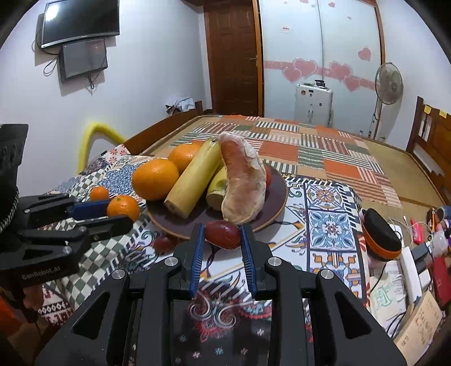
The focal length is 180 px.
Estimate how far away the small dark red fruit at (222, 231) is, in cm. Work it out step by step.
Physical size: about 1.9 cm
Opposite edges: (222, 220), (222, 248)
Size in pixels = 248 - 220 = 28 px
Distance from the camera = focal length * physical size / size in pixels = 180 * 1.9 / 28 = 12.2 cm
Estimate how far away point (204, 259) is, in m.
0.173
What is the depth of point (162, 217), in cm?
20.2
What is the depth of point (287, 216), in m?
0.215
